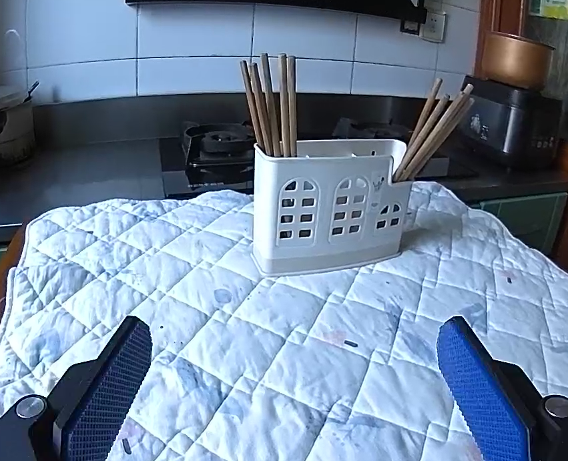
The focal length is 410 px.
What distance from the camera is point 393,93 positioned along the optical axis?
1302mm

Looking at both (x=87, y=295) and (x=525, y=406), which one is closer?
(x=525, y=406)

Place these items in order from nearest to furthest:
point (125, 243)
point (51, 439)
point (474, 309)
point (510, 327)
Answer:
1. point (51, 439)
2. point (510, 327)
3. point (474, 309)
4. point (125, 243)

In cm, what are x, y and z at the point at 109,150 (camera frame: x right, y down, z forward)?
(-45.3, -20.3, 98.4)

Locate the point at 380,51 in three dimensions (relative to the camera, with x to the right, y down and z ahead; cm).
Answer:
(31.3, -57.7, 122.1)

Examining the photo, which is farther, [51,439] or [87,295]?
[87,295]

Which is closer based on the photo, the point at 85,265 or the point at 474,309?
the point at 474,309

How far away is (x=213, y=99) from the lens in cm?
111.5

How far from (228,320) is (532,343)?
322 millimetres

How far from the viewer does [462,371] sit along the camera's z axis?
0.098 meters

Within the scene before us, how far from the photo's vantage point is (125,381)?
0.096m

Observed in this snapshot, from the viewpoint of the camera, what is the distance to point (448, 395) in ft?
1.028

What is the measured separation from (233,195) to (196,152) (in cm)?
25.7

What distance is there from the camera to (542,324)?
39.5 cm

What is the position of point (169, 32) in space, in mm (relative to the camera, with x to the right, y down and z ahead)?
(-318, -543, 1013)

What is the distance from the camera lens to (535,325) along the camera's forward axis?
1.302 ft

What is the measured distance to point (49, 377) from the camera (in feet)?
0.998

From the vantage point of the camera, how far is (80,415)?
7.2 centimetres

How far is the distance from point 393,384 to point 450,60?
4.359ft

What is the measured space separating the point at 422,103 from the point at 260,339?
1.199 meters

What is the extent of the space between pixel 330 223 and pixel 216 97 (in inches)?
30.82

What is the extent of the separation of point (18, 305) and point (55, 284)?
0.052 metres

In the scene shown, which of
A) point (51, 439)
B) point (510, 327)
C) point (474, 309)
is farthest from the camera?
point (474, 309)
